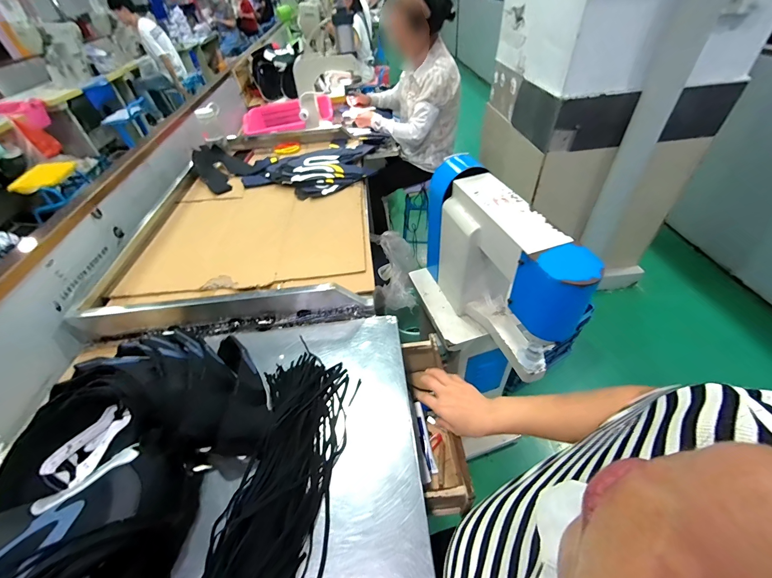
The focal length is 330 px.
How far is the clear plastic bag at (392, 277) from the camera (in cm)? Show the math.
Endpoints: (392, 231), (395, 312)
True span ≈ 36.4 cm
Span in pixels = √((395 - 392)² + (312 - 231)²) = 81 px
Distance from the camera = focal length · true span / span in pixels = 330 · 36.4 / 81 = 148.3 cm
